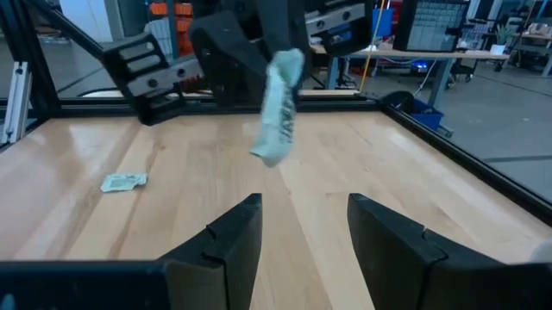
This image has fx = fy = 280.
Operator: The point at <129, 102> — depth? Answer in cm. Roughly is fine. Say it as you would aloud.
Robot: eighteen centimetres
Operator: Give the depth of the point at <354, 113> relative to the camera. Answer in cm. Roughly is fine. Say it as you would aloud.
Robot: sixty-six centimetres
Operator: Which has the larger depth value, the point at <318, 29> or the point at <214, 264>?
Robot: the point at <318, 29>
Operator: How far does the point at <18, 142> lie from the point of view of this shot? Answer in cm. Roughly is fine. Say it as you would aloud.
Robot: forty-five centimetres
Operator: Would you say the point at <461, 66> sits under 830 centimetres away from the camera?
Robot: yes
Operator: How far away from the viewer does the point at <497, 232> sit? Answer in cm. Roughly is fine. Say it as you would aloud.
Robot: thirty-two centimetres
